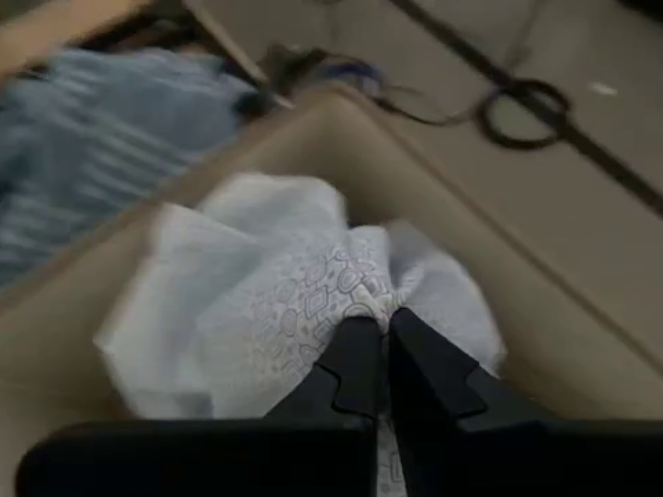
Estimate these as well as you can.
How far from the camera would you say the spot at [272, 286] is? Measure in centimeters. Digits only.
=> 11.4
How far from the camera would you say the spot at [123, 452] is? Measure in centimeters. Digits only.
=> 3.6
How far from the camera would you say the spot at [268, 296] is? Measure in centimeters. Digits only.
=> 11.3
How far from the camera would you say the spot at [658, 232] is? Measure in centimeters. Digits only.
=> 44.4
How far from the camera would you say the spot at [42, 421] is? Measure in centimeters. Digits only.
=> 24.4
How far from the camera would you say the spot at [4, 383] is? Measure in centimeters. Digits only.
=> 24.3
